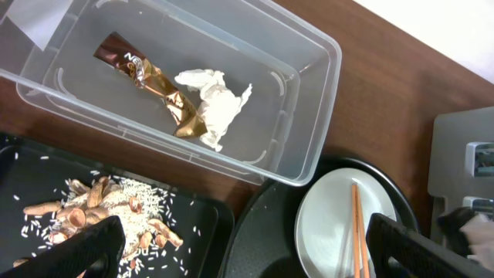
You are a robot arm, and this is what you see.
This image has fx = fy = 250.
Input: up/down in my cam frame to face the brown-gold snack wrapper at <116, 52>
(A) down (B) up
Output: (B)
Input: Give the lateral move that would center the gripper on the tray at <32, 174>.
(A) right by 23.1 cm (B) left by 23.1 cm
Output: (B)
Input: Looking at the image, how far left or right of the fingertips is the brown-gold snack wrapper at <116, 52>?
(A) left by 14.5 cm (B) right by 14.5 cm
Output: (A)
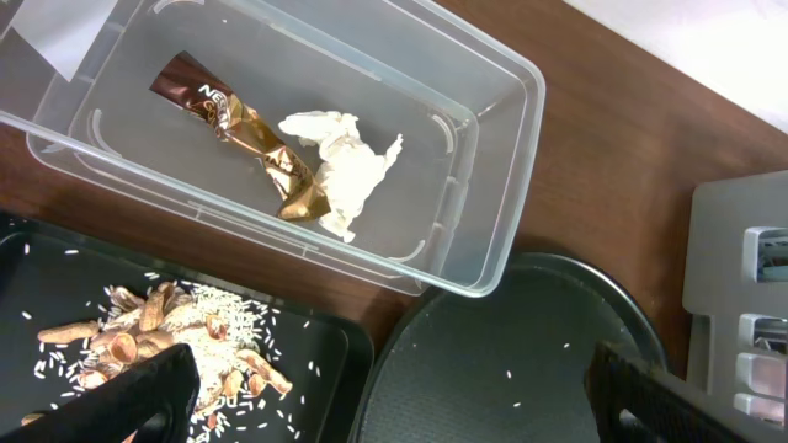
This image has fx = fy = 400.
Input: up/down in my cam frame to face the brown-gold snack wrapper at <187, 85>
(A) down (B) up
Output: (B)
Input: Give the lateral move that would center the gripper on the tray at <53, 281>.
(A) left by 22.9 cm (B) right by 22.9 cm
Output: (A)
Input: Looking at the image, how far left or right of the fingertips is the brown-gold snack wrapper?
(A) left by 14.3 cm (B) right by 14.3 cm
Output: (A)
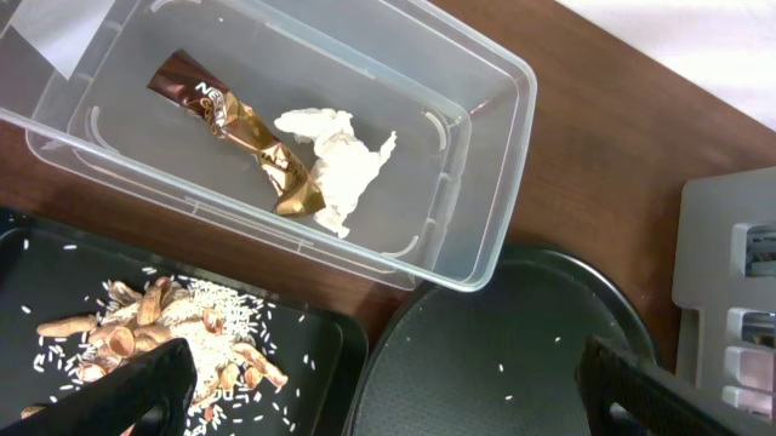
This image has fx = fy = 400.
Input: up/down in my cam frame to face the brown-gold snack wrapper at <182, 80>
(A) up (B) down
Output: (A)
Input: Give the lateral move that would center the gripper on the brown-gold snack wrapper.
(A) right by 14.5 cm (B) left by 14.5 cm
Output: (B)
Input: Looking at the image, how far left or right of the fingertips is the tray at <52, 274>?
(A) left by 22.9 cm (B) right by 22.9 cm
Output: (A)
